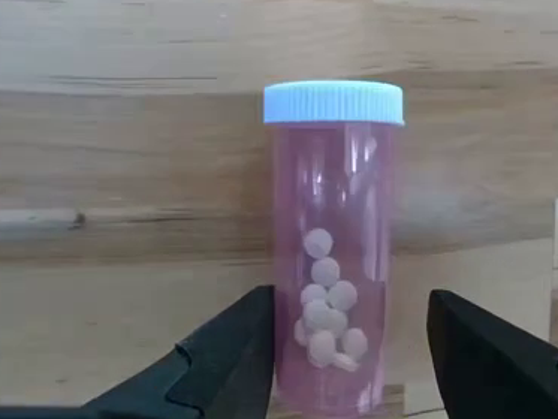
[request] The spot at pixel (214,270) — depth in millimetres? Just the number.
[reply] 109
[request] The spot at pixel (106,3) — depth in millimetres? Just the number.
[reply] 103
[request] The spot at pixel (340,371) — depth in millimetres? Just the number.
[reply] 98
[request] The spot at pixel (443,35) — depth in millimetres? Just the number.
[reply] 111
